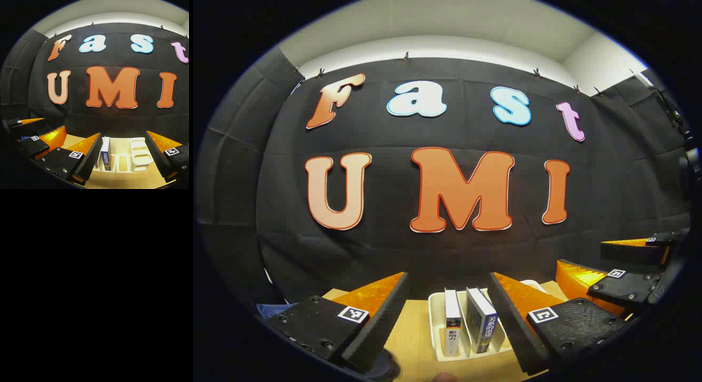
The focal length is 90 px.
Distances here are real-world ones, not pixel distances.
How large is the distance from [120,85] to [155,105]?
12.25 inches

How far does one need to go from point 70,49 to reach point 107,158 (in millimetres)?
972

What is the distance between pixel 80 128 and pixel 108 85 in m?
0.500

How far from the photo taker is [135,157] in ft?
0.895

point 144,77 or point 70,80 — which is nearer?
point 144,77

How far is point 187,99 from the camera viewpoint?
0.381m

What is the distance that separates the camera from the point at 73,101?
66.1 cm

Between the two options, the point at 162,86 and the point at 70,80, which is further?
the point at 70,80

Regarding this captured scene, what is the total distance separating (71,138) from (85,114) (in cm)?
37.8

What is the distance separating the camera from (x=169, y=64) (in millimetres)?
437

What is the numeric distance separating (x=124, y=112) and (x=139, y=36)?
2.560 feet

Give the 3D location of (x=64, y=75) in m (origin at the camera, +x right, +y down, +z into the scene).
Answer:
(-0.259, -0.179, 0.669)

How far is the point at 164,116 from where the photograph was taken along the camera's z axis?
0.463m

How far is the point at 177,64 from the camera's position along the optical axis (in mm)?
408

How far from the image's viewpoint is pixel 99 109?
0.603 metres

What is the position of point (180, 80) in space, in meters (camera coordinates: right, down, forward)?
(0.688, -0.145, 0.404)

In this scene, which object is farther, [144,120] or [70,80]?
[70,80]

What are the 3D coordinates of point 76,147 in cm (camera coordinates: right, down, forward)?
(-3.2, 8.1, 9.5)

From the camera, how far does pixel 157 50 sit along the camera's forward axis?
0.468 meters

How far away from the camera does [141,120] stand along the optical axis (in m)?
0.523

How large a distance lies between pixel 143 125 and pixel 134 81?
1.307 ft
